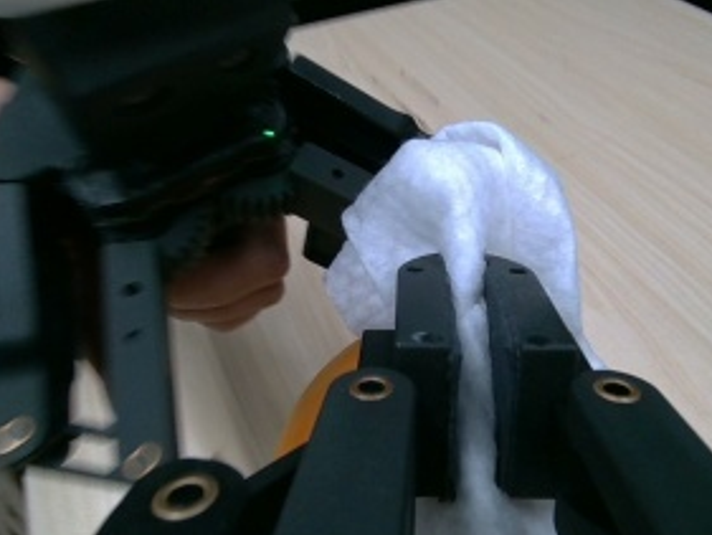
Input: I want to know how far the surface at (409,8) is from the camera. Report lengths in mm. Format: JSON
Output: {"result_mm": 514}
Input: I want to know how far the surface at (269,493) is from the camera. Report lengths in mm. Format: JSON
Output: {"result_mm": 64}
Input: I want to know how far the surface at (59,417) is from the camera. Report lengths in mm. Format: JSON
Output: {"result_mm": 106}
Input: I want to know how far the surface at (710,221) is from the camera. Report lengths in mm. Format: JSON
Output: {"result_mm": 299}
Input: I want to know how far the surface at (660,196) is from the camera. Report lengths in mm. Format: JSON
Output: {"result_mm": 317}
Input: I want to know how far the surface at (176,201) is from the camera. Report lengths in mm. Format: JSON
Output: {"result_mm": 122}
